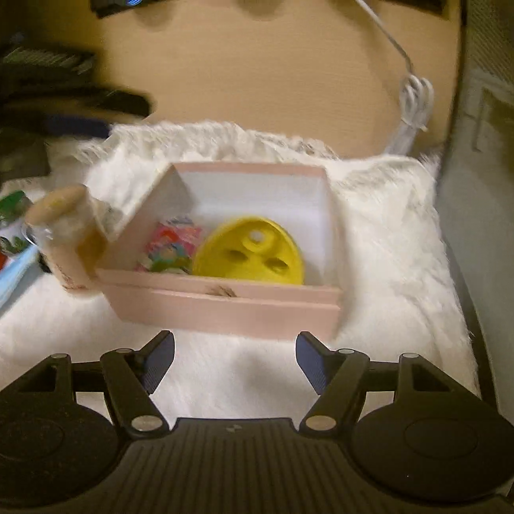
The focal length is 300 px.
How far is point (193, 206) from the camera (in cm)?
39.2
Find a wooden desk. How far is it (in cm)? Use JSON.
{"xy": [270, 79], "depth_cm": 33.8}
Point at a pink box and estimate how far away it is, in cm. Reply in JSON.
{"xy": [230, 312], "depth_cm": 22.7}
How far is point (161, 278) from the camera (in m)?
0.217
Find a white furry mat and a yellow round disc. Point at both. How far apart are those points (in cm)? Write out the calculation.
White furry mat: pixel (388, 253), depth ~ 30.3 cm
Yellow round disc: pixel (250, 257), depth ~ 26.4 cm
Difference across the image ~ 16.0 cm
Depth difference = 30.3 - 26.4 = 3.9 cm
Straight-line distance = sqrt(difference across the image**2 + depth difference**2) = sqrt(16.0**2 + 3.9**2) = 16.5 cm
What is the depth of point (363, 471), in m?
0.041
